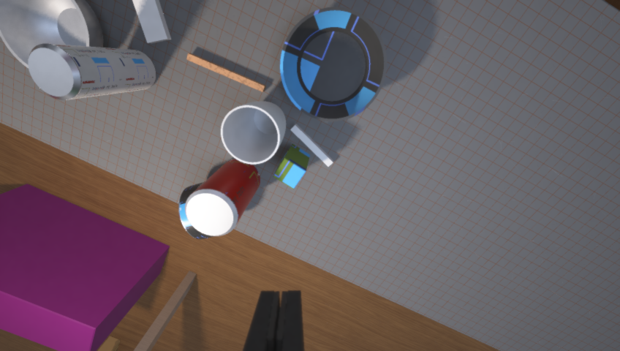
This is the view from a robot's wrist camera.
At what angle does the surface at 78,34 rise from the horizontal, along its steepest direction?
0 deg.
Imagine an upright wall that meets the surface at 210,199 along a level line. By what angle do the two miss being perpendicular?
0 deg.
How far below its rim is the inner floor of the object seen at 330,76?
2.0 inches.
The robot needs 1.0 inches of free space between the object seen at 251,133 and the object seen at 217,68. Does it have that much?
Nope.
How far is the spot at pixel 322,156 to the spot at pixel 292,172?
2.7 inches.
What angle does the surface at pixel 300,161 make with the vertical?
0 deg.
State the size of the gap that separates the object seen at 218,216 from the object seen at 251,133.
1.6 inches.
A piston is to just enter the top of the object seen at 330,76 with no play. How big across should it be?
4.6 inches.
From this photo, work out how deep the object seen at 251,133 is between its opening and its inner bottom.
3.9 inches.
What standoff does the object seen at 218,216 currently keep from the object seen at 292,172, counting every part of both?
1.7 inches.
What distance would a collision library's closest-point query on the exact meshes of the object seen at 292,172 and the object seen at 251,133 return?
0.6 inches.
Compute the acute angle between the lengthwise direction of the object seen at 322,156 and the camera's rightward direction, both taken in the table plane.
45 deg.
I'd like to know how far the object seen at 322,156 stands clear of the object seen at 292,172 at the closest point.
0.4 inches.
